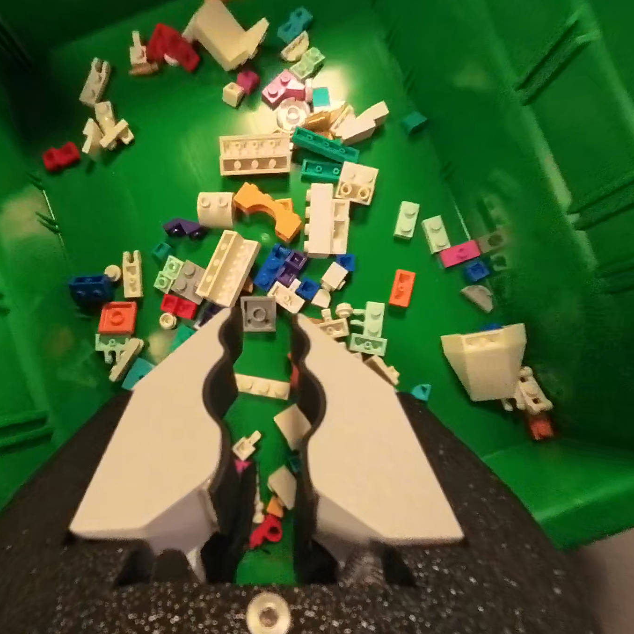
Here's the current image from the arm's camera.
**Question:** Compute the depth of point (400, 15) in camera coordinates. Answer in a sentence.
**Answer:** The camera is separated from point (400, 15) by 19.1 cm.

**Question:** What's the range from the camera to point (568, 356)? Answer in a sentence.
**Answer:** The camera sees point (568, 356) at a depth of 16.3 cm.

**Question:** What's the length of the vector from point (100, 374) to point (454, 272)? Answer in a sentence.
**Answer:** distance from point (100, 374) to point (454, 272) is roughly 17.2 cm

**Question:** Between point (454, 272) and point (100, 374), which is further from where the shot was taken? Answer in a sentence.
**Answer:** Checking point (100, 374) against point (454, 272), the farther from the camera turns out to be point (454, 272).

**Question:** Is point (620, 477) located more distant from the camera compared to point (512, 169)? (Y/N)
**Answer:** N

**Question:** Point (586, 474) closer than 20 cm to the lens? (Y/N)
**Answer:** Y

